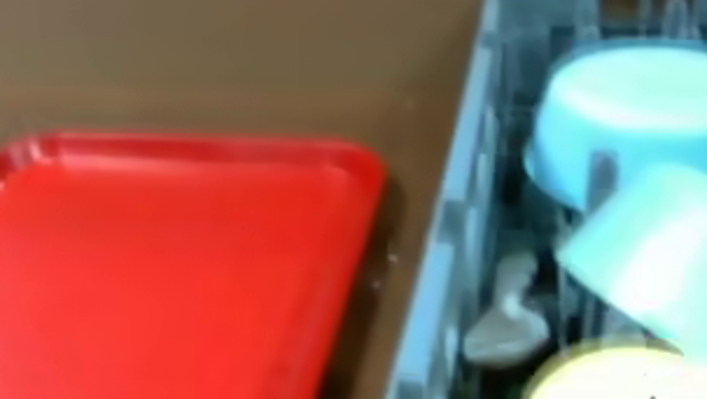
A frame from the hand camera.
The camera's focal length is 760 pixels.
Operator: distance from camera to the point at <264, 241>?
Robot: 448 millimeters
Operator: Give the depth of the point at <236, 255> relative to the camera.
Robot: 438 millimeters
Operator: Please tell me the depth of the point at <432, 395> as seen from the camera.
Robot: 222 millimeters
Operator: Using depth, how far is the point at <236, 255> from the point at <432, 395>?
Robot: 235 millimeters
